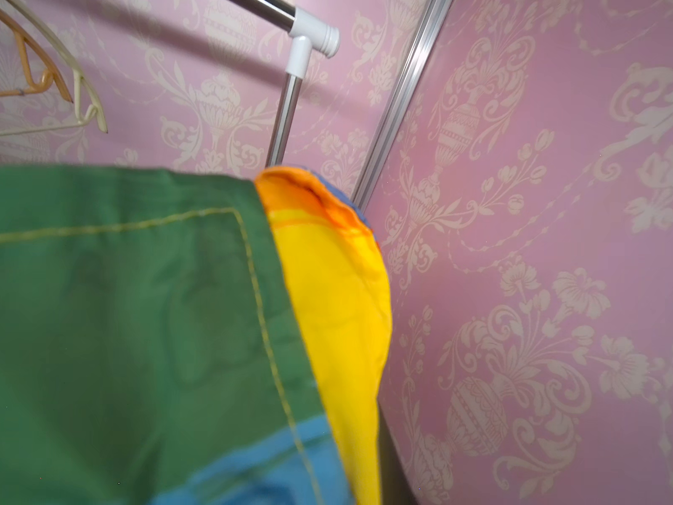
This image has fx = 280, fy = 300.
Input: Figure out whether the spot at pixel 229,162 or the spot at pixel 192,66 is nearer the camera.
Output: the spot at pixel 192,66
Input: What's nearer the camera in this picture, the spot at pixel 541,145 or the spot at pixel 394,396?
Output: the spot at pixel 541,145
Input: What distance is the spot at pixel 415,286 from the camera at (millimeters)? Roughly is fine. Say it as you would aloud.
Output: four hundred ninety millimetres
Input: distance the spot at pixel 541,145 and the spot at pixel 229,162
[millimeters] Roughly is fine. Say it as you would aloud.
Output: five hundred thirty-five millimetres
